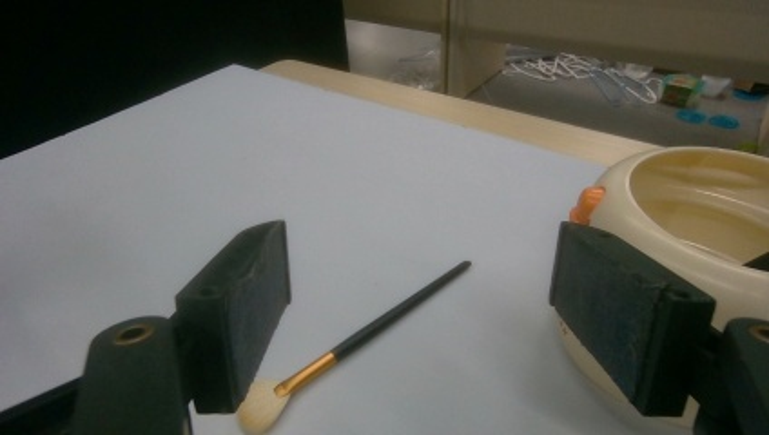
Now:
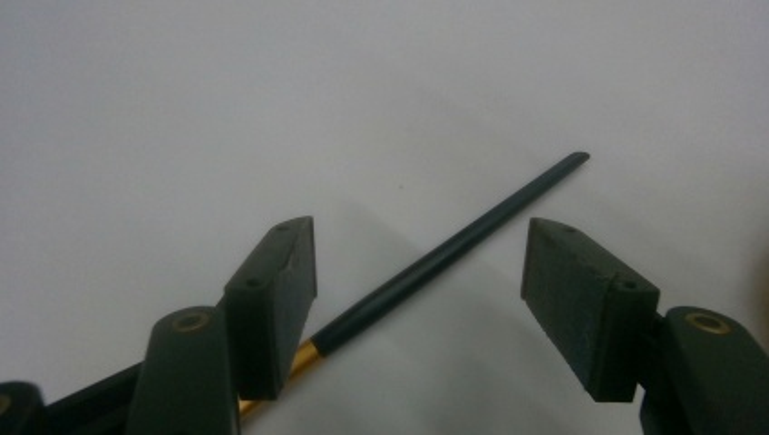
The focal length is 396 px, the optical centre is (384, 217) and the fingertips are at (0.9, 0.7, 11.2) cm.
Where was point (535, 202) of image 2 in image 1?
[446, 284]
